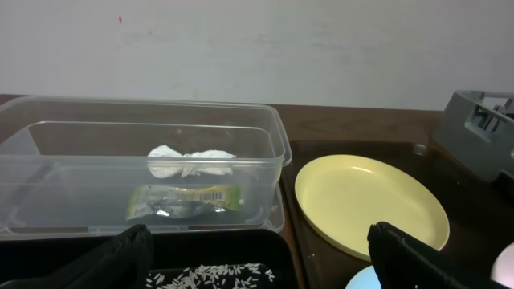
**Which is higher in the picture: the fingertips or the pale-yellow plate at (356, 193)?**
the pale-yellow plate at (356, 193)

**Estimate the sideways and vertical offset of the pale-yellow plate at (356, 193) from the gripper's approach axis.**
right: 13.4 cm, down: 14.6 cm

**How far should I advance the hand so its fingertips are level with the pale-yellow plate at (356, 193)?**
22.4 cm

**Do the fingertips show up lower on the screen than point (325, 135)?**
yes

